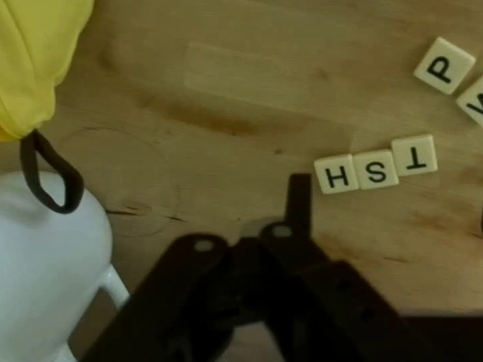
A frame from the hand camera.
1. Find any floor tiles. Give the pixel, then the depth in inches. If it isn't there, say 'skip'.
skip
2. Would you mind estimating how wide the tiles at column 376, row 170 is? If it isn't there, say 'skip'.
0.7 in
